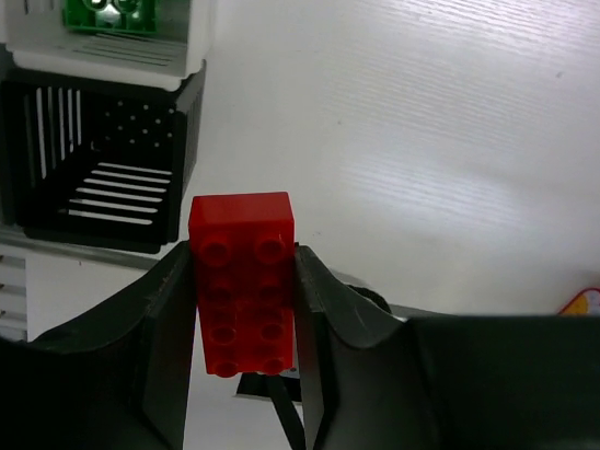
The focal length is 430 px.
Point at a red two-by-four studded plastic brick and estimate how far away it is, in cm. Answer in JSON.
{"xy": [241, 266], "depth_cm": 13.4}
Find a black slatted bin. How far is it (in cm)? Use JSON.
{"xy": [26, 156], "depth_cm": 20.9}
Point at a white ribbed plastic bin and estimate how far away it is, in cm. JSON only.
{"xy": [110, 56], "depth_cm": 19.0}
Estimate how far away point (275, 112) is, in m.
0.292
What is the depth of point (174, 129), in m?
0.187
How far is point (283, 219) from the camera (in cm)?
13.0
